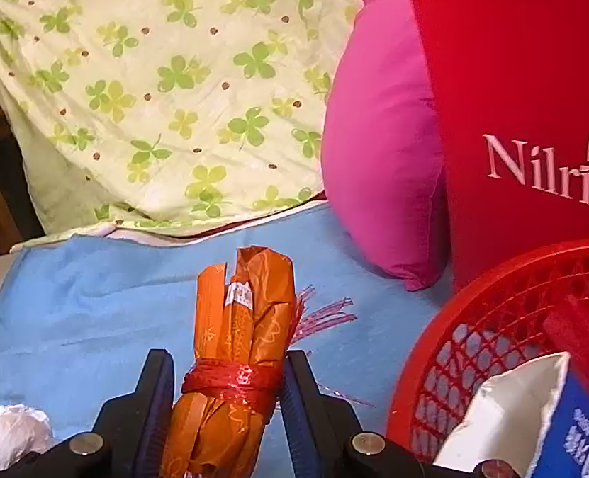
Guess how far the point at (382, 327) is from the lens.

roughly 16.9 in

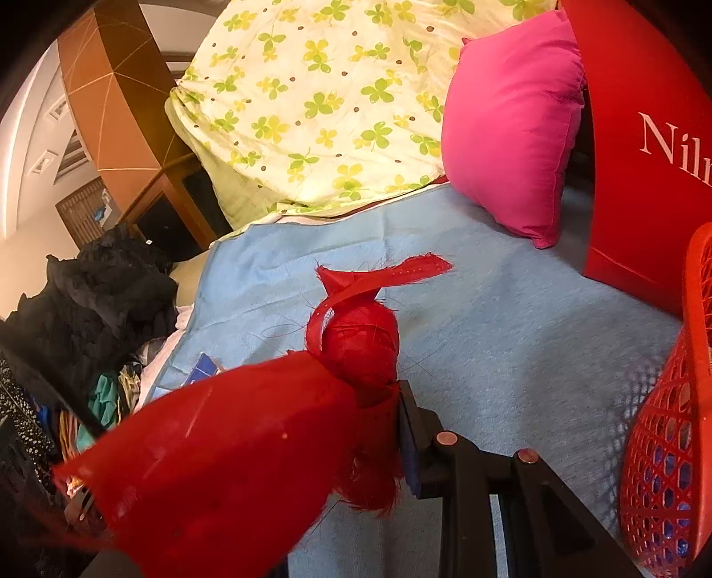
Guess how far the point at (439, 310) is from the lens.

roughly 11.3 in

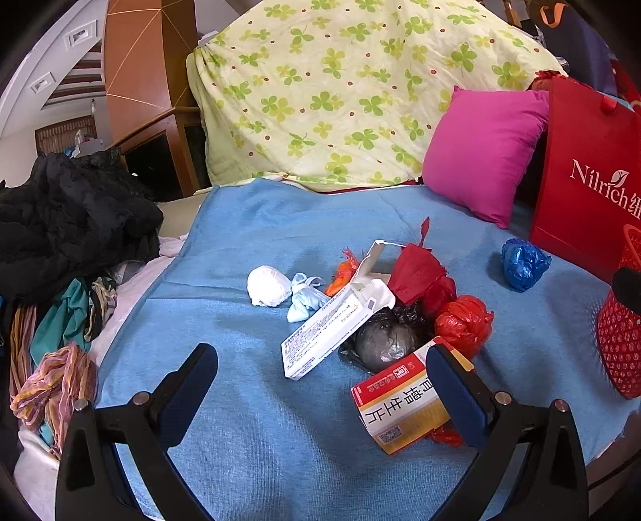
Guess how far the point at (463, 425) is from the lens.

roughly 2.5 in

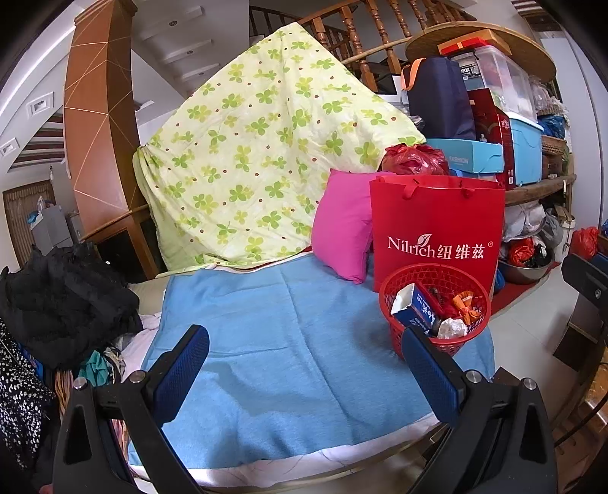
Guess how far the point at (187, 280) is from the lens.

roughly 35.1 in

